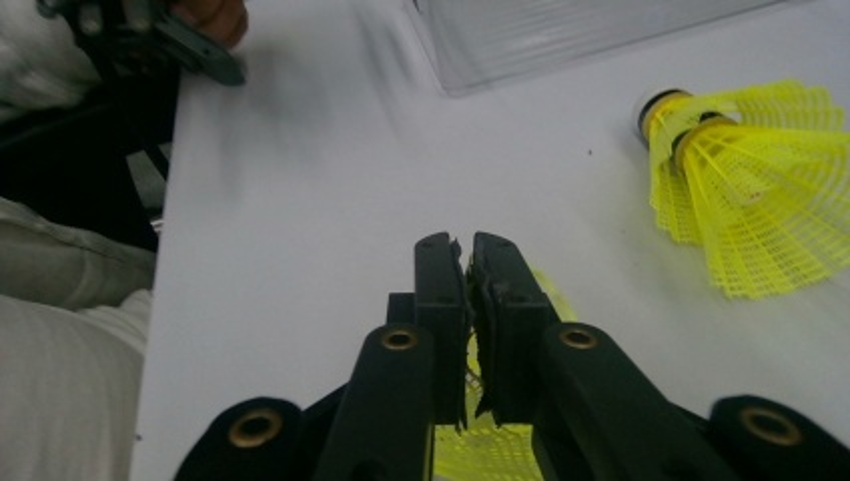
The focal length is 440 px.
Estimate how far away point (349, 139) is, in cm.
26.3
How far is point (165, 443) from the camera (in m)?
0.17
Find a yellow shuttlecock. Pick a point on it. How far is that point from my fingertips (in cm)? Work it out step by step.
Where the fingertips would meet: pixel (458, 265), depth ~ 11.2 cm
Yellow shuttlecock: pixel (748, 145), depth ~ 14.7 cm
Forward = object depth - fingertip depth = 14.7 - 11.2 = 3.5 cm
Right of the fingertips ~ 10.1 cm
Down from the fingertips ~ -3.9 cm
Total distance = sqrt(forward**2 + right**2 + down**2) = sqrt(3.5**2 + 10.1**2 + (-3.9)**2) = 11.4 cm
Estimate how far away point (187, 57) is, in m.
0.22
